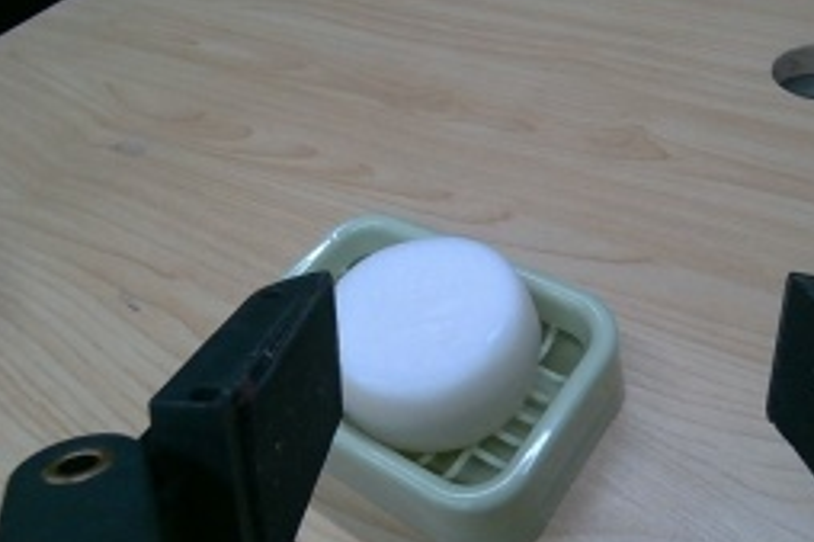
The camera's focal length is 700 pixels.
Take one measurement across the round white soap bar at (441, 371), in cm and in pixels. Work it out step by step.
Actual size: about 6.6 cm
Edges: (433, 238), (447, 446)
Apparent size = sqrt((447 - 433)^2 + (446 - 238)^2) = 208 px
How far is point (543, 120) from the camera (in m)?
0.346
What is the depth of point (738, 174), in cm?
30.0
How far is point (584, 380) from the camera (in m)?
0.205
